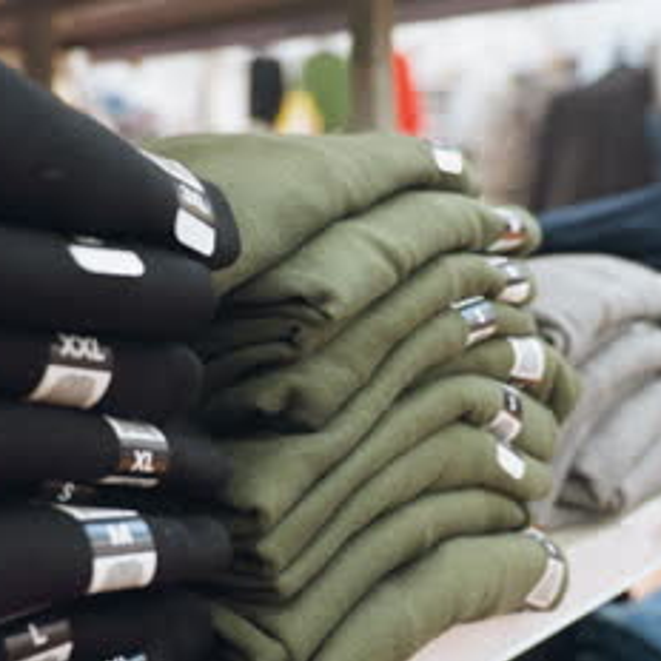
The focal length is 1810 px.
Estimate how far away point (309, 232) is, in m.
1.113
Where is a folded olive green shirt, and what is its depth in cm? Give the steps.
Location: (323, 448)
Endpoints: (223, 500), (528, 320)
Size in pixels = sqrt((528 - 223)^2 + (500 - 320)^2) = 354 px
Physical size: about 21.1 cm
Distance from the camera = focal length * physical size / size in pixels = 1810 * 21.1 / 354 = 107.9 cm
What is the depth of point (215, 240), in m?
1.022
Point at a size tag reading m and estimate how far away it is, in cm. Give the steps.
Location: (115, 548)
Endpoints: (86, 508), (143, 585)
Size in pixels = sqrt((143 - 86)^2 + (585 - 508)^2) = 96 px
Physical size: about 5.0 cm
Distance from the camera = focal length * physical size / size in pixels = 1810 * 5.0 / 96 = 94.3 cm
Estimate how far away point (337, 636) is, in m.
1.077
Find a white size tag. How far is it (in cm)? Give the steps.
Location: (75, 371)
Endpoints: (44, 403), (106, 346)
Size in pixels = sqrt((106 - 44)^2 + (403 - 346)^2) = 84 px
Physical size: about 4.4 cm
Distance from the camera = focal length * physical size / size in pixels = 1810 * 4.4 / 84 = 94.8 cm
